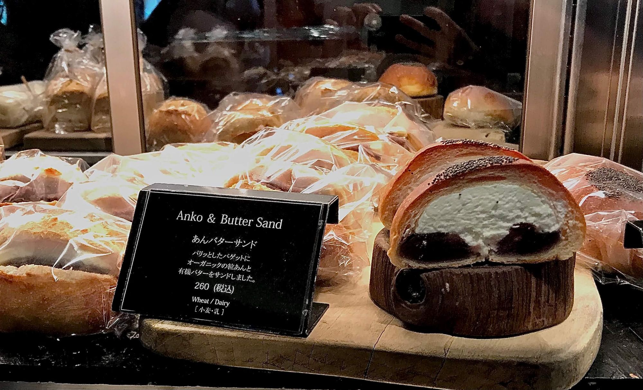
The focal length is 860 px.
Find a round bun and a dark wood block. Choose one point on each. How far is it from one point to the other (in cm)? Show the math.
Round bun: at (250, 115), depth ≈ 77.0 cm
Dark wood block: at (474, 294), depth ≈ 42.8 cm
Offset in the image plane ≈ 18.5 cm
Depth offset = 77.0 - 42.8 = 34.2 cm
Straight-line distance = √(offset in the image plane² + depth offset²) = √(18.5² + 34.2²) = 38.9 cm
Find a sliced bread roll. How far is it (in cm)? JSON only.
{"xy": [486, 217], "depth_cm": 42.9}
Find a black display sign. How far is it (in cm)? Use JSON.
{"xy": [224, 257], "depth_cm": 44.5}
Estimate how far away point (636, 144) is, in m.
0.673
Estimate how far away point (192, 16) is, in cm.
77.6
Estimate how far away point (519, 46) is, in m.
0.715
